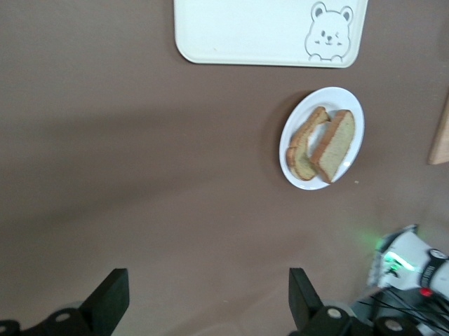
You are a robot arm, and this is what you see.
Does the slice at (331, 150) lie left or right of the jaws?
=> Right
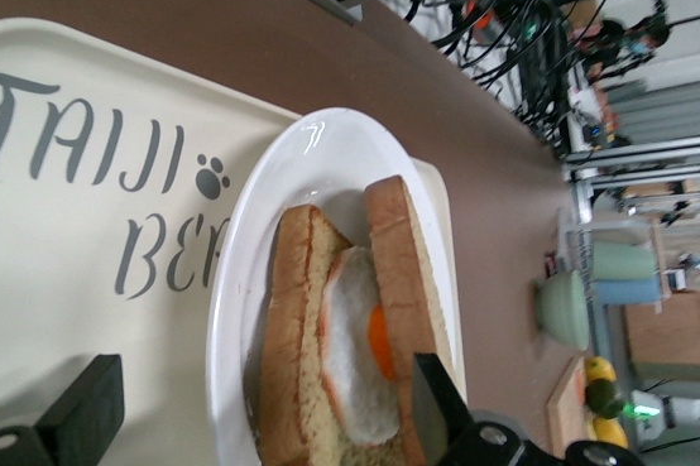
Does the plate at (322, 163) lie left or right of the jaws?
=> Right
